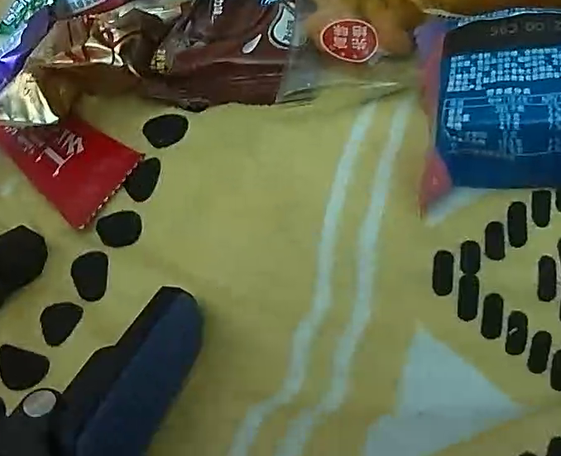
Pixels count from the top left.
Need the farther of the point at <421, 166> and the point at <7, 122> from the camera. point at <7, 122>
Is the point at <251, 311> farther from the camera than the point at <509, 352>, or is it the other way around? point at <251, 311>
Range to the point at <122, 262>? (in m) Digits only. 0.131
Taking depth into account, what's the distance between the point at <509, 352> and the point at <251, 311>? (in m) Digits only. 0.055
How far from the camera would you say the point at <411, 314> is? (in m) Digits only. 0.098
